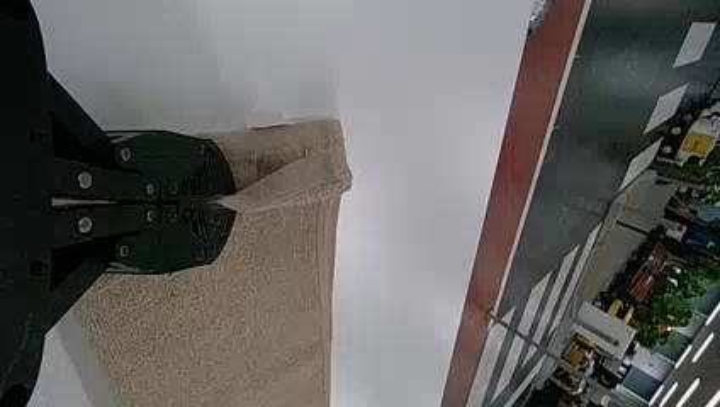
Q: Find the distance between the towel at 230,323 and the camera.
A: 0.27 meters or so.
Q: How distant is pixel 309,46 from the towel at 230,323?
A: ~0.20 meters
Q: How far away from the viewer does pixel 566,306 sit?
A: Its depth is about 6.11 meters.
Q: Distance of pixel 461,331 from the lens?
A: Approximately 3.23 meters.
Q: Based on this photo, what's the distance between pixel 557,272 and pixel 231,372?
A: Roughly 5.27 meters in a straight line.
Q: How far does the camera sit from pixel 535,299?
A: 4.52 meters, roughly.
